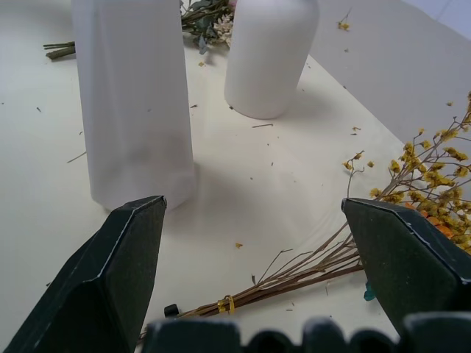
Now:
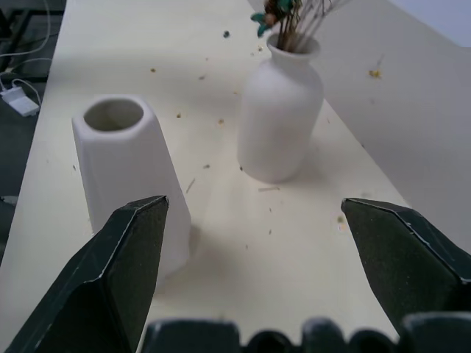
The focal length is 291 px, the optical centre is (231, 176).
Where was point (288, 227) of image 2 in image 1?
[288, 160]
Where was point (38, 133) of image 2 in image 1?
out of view
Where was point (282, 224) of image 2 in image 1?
[282, 157]
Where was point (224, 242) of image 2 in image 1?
[227, 175]
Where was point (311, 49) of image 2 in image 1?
out of view
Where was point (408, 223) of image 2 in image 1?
on the gripper
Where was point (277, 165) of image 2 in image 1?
[274, 94]
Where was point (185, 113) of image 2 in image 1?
hidden
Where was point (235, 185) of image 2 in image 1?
[228, 123]
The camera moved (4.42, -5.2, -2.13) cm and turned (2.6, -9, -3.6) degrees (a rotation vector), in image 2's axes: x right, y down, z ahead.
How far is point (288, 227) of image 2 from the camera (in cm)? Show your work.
Same point in image 1: (288, 160)
Lens distortion: small
Corrected for the turn = (288, 160) rotated by (-2.6, 9, 3.6) degrees = (338, 178)
Parallax in x = 338 − 288 = 50 px
Pixels from centre = 338 − 231 = 107 px
Depth = (focal length × move right − pixels from centre × move ahead) / parallax = (291 × 4.42 − 107 × (-2.13)) / 50 = (1286.22 − (-227.91)) / 50 = 1514.13 / 50 = 30.3 cm
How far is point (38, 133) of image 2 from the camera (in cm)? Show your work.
Same point in image 1: out of view, so can't triangulate
Depth ≈ 35.4 cm
